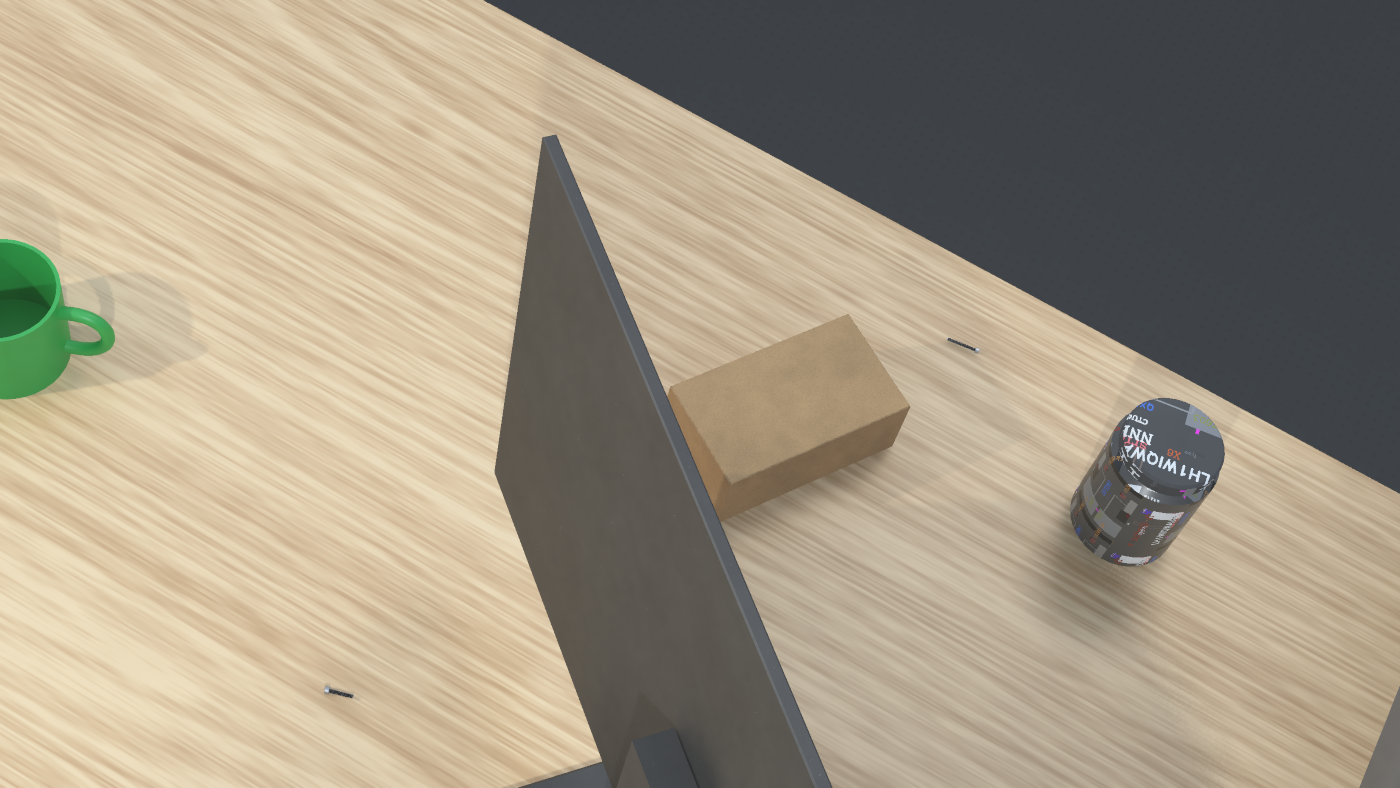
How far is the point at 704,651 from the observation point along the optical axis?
1.09 m

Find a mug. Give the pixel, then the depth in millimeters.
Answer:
(48, 339), 1501 millimeters

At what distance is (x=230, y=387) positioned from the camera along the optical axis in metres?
1.56

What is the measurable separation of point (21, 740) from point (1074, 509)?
2.520ft

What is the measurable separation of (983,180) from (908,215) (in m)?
0.13

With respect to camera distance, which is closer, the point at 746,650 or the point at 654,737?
the point at 746,650

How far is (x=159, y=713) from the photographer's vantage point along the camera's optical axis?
4.692 ft

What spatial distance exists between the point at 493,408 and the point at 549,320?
37.3cm

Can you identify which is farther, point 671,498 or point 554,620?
point 554,620

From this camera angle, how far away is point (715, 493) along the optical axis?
1549mm

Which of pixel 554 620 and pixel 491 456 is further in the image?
pixel 491 456

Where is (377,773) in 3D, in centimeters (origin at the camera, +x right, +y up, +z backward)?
(-21.7, -25.5, -143.2)

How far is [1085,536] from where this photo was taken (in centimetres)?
159.3

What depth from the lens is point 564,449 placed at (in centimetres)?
126.6

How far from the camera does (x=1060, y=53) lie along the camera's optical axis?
2.96 meters

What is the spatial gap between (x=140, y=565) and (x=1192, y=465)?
74.1cm

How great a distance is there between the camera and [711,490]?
1.55 meters

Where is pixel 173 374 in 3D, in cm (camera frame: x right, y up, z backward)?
(-38.6, 1.4, -156.4)
